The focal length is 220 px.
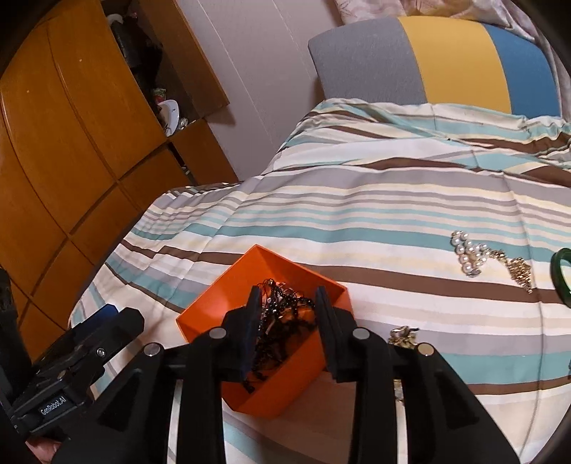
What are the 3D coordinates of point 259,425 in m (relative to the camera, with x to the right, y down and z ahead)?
(-0.019, 0.143, 0.123)

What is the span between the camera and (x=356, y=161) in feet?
1.16

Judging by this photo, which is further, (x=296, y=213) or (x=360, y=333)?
(x=296, y=213)

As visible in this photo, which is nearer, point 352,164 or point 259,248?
point 259,248

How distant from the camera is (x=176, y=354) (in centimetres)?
6.9

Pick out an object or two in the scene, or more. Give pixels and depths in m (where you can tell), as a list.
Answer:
- pearl bracelet [469, 257]
- black beaded necklace [286, 321]
- orange box [271, 403]: 0.111 m
- green bangle [560, 278]
- gold chain [519, 273]

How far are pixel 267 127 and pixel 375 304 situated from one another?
4.362 ft

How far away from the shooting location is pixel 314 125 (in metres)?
0.55

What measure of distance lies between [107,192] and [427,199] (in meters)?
1.23

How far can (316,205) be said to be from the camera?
29.1 centimetres

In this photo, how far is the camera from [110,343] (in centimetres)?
8.2

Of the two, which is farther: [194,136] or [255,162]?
[255,162]

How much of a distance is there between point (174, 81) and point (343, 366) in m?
1.76

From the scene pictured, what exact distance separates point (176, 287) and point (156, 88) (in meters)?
1.69

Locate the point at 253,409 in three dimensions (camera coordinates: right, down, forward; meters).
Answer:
(-0.019, 0.101, 0.100)

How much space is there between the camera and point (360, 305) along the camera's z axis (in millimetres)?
173

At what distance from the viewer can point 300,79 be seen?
0.93 meters

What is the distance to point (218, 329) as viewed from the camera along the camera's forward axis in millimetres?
78
